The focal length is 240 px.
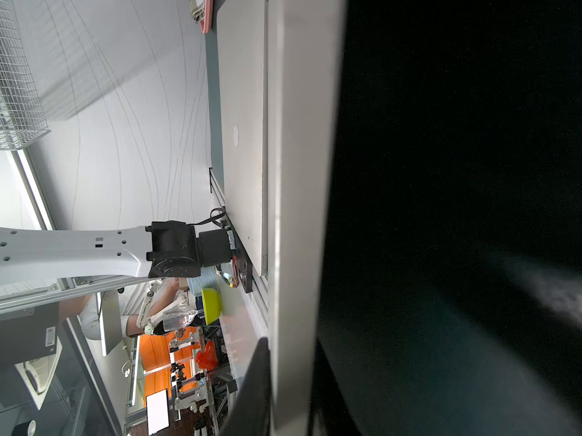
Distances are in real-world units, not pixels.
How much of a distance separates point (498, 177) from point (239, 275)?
37.2 centimetres

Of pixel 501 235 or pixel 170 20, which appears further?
pixel 170 20

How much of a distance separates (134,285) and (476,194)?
102.9 cm

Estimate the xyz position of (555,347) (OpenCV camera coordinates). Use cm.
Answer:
(8.0, 3.7, 7.8)

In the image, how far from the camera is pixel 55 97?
1.569 ft

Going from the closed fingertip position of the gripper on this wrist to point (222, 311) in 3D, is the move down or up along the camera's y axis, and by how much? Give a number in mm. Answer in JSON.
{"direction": "down", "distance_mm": 202}

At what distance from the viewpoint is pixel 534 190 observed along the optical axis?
0.255 feet

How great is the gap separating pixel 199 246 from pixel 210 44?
371 millimetres

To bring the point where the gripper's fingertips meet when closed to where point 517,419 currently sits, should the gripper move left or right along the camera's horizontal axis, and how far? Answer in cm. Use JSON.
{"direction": "right", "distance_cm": 8.2}

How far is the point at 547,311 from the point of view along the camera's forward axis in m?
0.079

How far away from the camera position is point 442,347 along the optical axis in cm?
11.1

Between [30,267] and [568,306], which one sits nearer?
[568,306]

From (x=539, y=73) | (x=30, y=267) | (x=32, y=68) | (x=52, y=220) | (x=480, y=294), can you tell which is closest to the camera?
(x=539, y=73)

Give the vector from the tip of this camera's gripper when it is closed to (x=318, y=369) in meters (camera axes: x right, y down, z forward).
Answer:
(0.010, -0.013, -0.033)

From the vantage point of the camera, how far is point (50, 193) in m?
0.542

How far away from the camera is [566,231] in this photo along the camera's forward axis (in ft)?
0.238

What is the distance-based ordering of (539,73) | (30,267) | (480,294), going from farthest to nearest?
(30,267) > (480,294) > (539,73)

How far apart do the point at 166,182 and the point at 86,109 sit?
0.216 m

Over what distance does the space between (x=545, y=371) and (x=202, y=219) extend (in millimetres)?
733

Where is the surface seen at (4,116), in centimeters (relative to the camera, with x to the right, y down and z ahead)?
(-54.1, -17.9, 43.5)

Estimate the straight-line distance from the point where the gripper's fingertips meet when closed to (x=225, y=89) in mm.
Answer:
350

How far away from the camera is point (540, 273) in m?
0.079

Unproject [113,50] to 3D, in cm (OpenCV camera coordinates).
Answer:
(-37.2, -32.8, 49.0)

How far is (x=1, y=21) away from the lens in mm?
396

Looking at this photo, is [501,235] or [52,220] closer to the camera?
[501,235]

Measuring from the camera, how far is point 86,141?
0.529m
